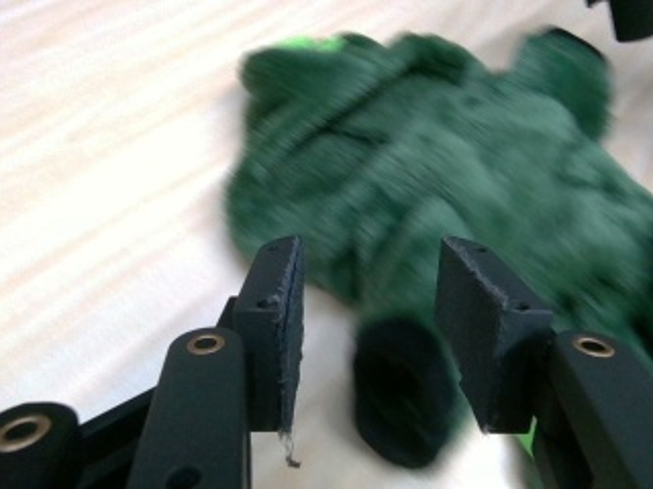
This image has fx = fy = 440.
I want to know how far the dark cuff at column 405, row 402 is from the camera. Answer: 5.1 inches
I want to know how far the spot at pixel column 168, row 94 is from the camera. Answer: 8.4 inches
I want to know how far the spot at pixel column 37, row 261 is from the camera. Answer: 6.4 inches
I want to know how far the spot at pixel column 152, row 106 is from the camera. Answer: 8.2 inches
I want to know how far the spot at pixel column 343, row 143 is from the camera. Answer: 6.8 inches
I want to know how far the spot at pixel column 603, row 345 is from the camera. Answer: 2.6 inches
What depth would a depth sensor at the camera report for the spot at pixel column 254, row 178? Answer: 6.7 inches
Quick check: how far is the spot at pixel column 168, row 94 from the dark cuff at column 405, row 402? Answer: 7.0 inches
